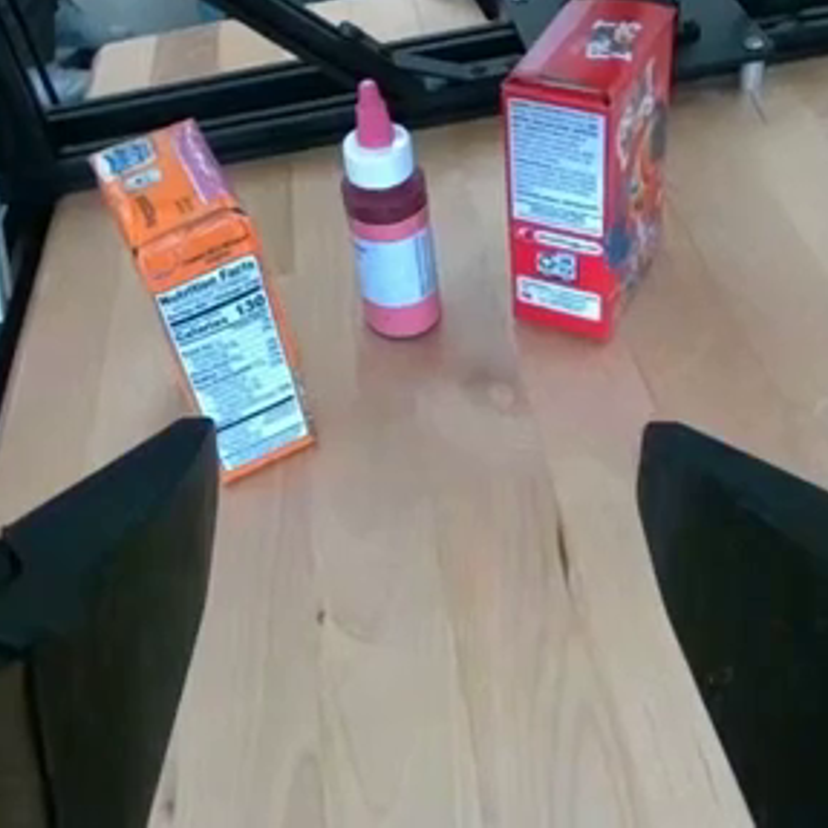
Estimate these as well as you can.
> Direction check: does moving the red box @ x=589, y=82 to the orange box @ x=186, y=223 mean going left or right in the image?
Left.
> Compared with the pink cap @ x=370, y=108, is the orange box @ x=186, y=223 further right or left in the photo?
Left.
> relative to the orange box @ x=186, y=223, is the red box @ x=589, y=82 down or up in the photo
Up.
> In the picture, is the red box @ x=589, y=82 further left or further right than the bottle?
Right.
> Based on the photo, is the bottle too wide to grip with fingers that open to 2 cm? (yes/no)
Yes.
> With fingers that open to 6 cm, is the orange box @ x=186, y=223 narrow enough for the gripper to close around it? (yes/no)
Yes.
